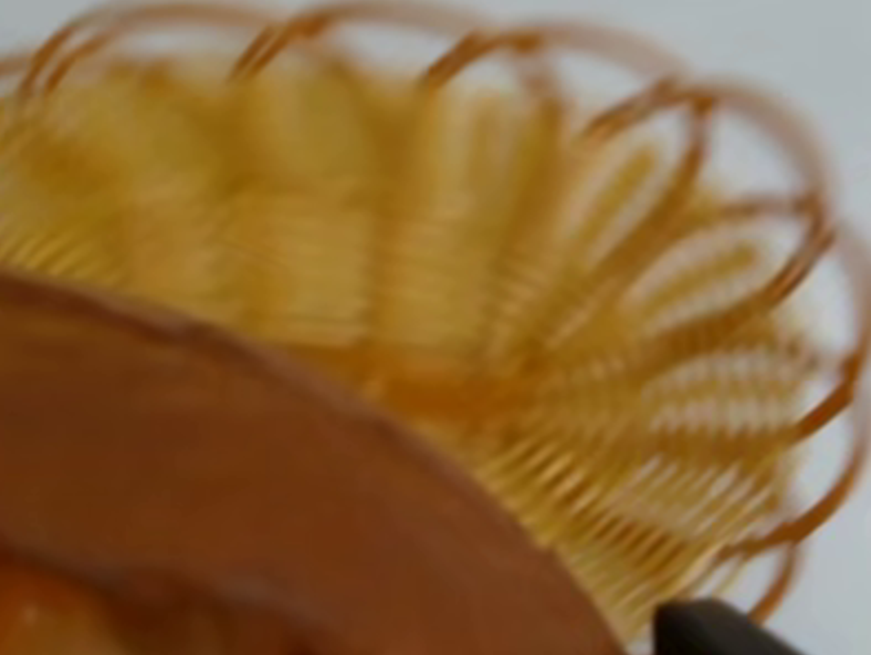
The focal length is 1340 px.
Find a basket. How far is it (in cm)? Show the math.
Pixel: (520, 255)
Endpoints: (35, 50), (864, 449)
Apparent size = sqrt((864 - 35)^2 + (449 - 50)^2) = 920 px
Actual size: about 16.8 cm
Distance from the camera = focal length * actual size / apparent size = 1340 * 16.8 / 920 = 24.5 cm
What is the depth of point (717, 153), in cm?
25.4
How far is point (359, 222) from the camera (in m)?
0.253
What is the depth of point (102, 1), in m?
0.246
